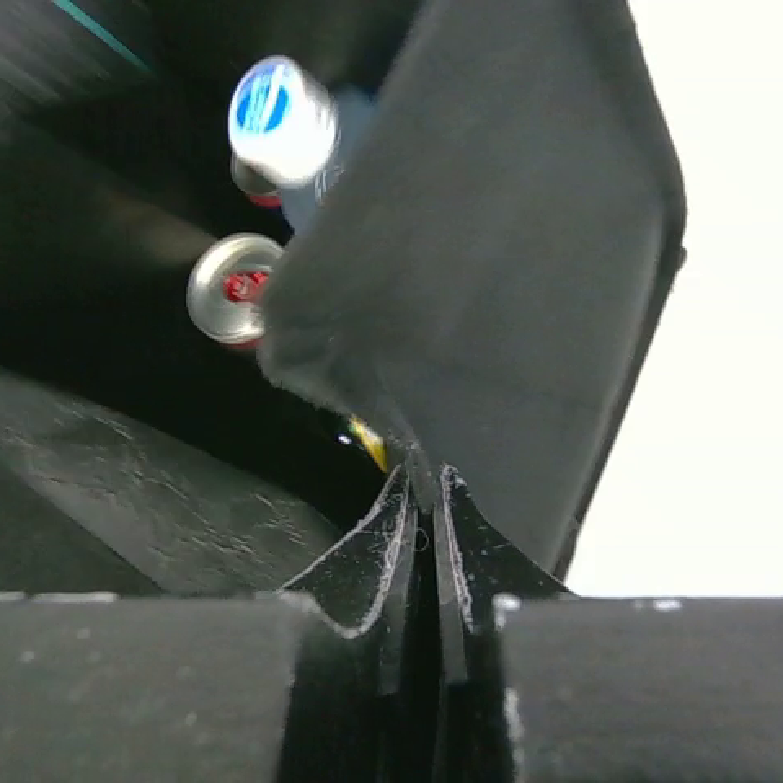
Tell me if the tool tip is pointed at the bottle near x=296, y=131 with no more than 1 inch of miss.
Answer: No.
